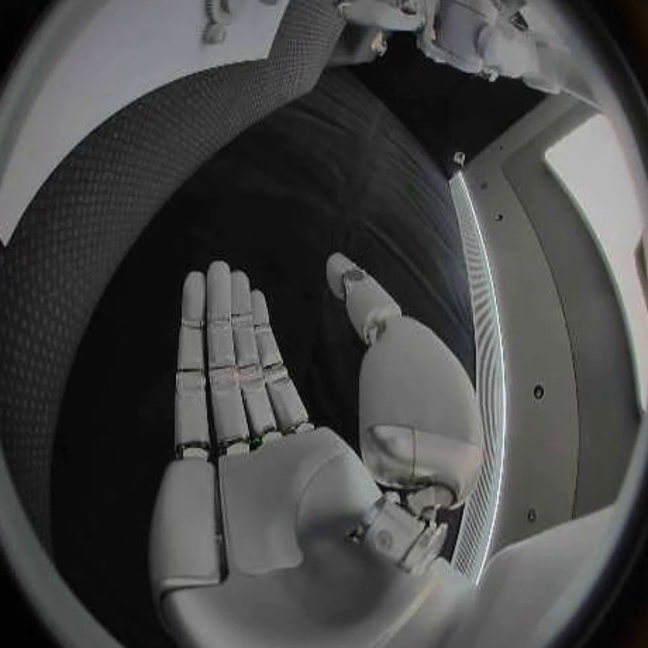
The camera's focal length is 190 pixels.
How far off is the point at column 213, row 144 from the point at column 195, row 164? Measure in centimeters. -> 4.6 centimeters
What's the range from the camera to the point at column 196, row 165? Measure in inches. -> 8.7 inches
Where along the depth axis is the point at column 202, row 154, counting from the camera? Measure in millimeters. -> 218 millimeters
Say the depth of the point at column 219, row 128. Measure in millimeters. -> 220 millimeters
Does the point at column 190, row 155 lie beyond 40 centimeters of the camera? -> No
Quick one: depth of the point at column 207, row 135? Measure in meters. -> 0.205 meters
